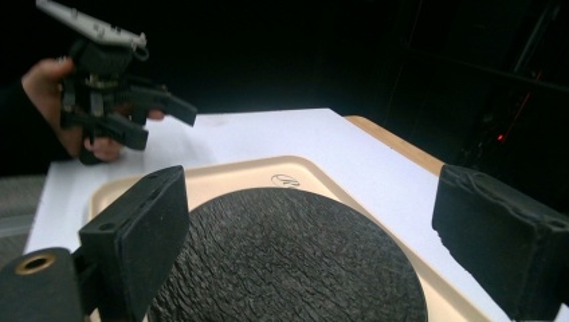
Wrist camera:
Give a pixel on the plate, and its distance along the optical axis in centimetres.
(x=282, y=262), 24 cm
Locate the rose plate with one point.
Not in frame.
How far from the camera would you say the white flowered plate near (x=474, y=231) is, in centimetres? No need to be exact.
Not in the image.
